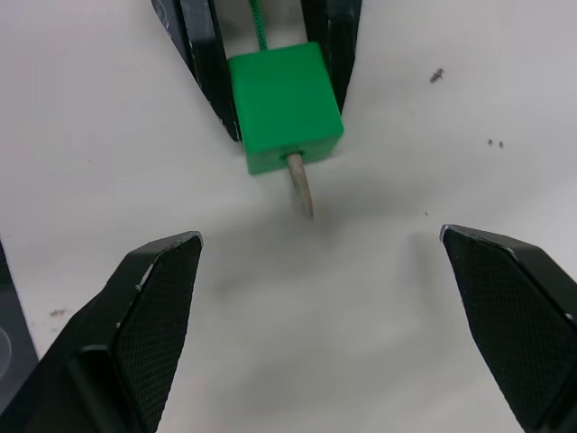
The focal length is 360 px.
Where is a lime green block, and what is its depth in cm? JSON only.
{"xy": [287, 110], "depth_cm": 10.2}
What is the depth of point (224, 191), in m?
0.123
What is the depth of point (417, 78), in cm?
13.6
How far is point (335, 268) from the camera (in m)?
0.123
